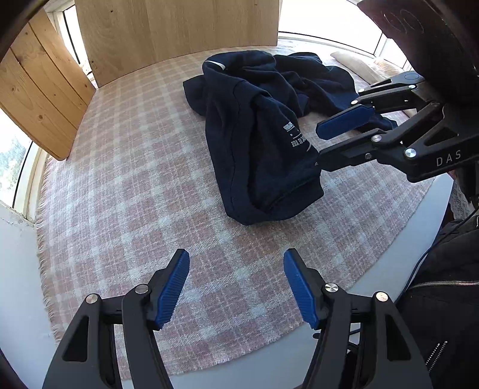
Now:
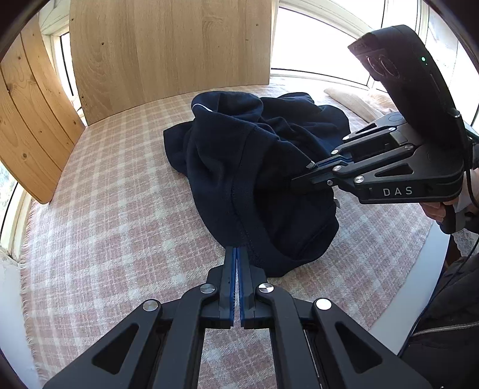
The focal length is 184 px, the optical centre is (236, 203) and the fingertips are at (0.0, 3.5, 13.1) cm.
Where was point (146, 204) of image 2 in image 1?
[172, 142]
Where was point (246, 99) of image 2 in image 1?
[259, 56]
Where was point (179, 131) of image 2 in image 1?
[199, 82]
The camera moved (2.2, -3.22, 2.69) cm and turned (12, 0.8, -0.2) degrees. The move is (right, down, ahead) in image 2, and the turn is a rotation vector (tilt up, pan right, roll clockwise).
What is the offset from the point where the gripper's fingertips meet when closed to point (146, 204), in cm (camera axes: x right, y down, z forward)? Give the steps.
Same point in image 1: (172, 142)
Lens distortion: too large to triangulate
Estimated depth ≈ 19.9 cm
Right of the camera ≈ -10.7 cm
Down from the camera ≈ 0.2 cm
From the fingertips = (right, down, depth) − fingertips = (-10.7, 0.2, 19.9) − (0.0, 3.5, 13.1) = (-10.7, -3.3, 6.8) cm
Is that point where the fingertips would close? no
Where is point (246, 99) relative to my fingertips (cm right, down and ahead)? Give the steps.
Same point in image 1: (259, 56)
Lens distortion: too large to triangulate
Estimated depth ≈ 20.3 cm
Right of the camera ≈ 1.2 cm
Down from the camera ≈ -12.9 cm
From the fingertips = (right, down, depth) − fingertips = (1.2, -12.9, 20.3) − (0.0, 3.5, 13.1) = (1.2, -16.4, 7.2) cm
Is that point where the fingertips would close? no
